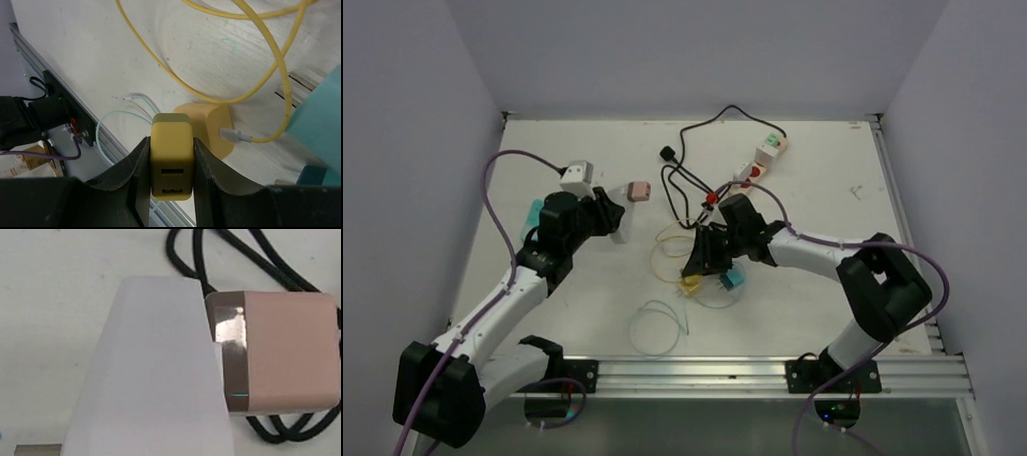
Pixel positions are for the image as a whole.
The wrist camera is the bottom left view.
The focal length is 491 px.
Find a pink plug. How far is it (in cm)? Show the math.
Location: (286, 350)
Opposite edges: (272, 292), (275, 415)
Size in pixels = √((275 - 272)² + (415 - 292)²) = 123 px
True size ≈ 4.1 cm
Depth = focal length · true size / size in pixels = 491 · 4.1 / 123 = 16.4 cm
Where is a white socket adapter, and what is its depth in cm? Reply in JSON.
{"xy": [153, 436], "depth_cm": 8.6}
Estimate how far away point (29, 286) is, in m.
0.325
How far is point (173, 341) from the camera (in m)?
0.119
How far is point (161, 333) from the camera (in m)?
0.123
